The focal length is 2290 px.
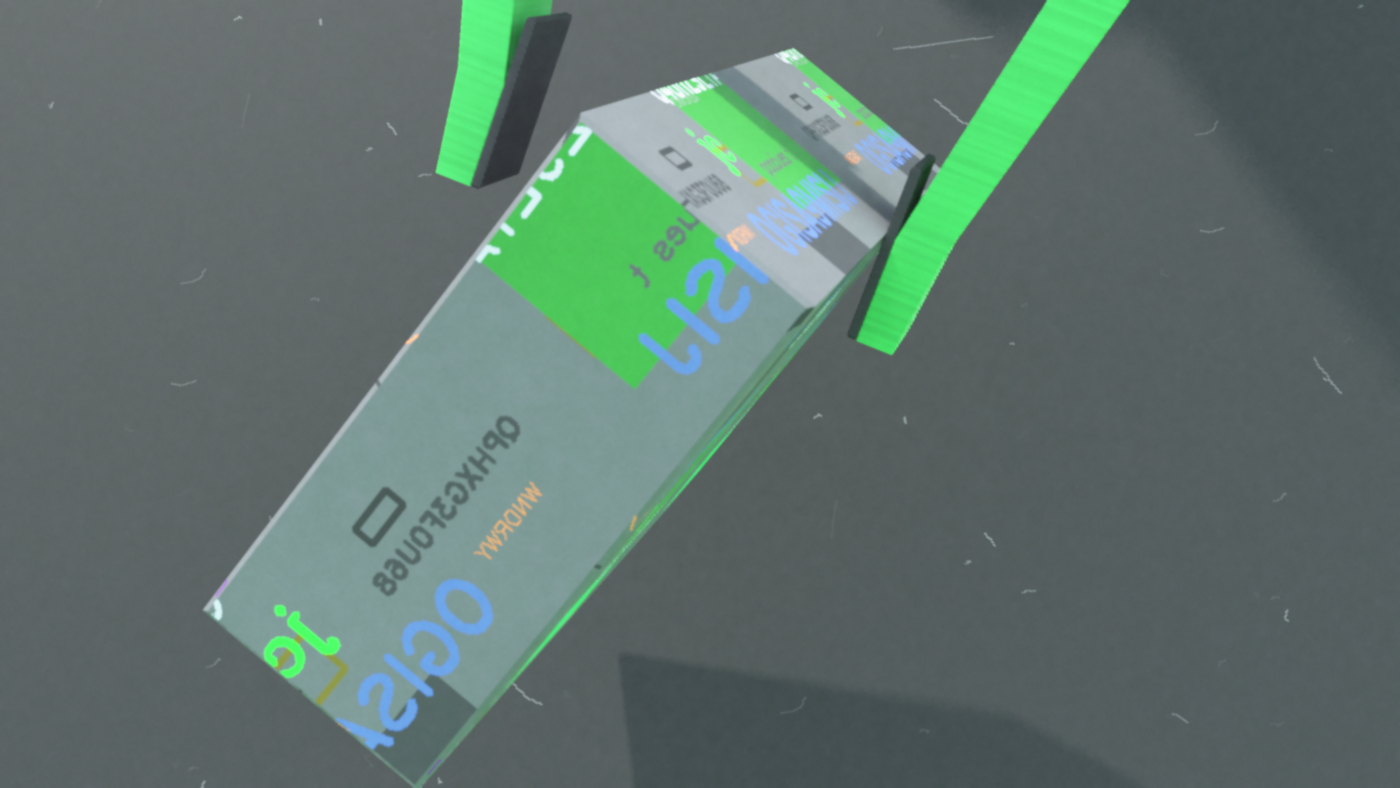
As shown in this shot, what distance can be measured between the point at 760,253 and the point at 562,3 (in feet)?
0.866

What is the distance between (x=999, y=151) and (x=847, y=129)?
68mm

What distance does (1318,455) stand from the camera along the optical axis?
1.685 ft

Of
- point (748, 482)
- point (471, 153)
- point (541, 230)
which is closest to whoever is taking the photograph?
point (541, 230)

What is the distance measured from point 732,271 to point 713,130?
52 mm

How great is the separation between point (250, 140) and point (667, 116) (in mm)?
232

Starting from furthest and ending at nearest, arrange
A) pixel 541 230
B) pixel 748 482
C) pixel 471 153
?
pixel 748 482
pixel 471 153
pixel 541 230

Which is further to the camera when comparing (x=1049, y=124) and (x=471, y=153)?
(x=1049, y=124)

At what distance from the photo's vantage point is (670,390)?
0.298 meters

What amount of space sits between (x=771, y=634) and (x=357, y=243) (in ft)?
0.430

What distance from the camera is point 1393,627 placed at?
0.502m

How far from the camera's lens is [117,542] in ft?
1.659

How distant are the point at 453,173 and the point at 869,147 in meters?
0.085

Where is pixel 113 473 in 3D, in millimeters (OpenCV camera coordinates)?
(-130, 18, 510)

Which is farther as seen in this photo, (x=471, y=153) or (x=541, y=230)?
(x=471, y=153)

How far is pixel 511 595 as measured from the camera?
308mm

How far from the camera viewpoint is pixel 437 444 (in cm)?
30.6

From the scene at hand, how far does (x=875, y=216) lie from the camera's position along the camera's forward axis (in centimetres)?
37.0

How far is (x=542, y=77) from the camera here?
0.387 meters

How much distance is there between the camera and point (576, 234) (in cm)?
29.6

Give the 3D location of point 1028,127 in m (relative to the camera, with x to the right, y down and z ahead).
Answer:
(0.051, -0.041, 0.355)

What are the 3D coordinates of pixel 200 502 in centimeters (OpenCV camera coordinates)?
(-11.1, 2.4, 50.9)

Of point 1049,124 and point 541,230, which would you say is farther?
point 1049,124
